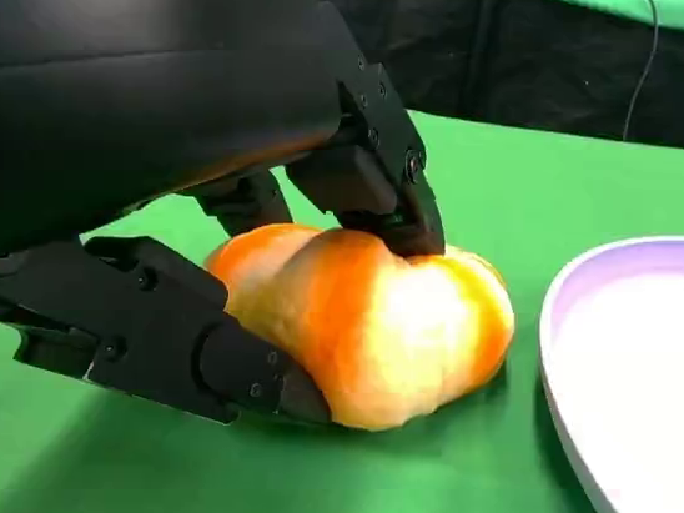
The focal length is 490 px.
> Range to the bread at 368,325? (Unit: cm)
Roughly 12.1 centimetres
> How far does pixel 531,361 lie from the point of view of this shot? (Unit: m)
Roughly 0.179 metres
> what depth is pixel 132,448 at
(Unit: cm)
Roughly 13.9 centimetres
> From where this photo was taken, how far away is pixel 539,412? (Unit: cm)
Roughly 15.8 centimetres
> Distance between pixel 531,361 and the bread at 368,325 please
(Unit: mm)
Roughly 89 millimetres
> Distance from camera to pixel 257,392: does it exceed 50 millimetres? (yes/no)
Yes
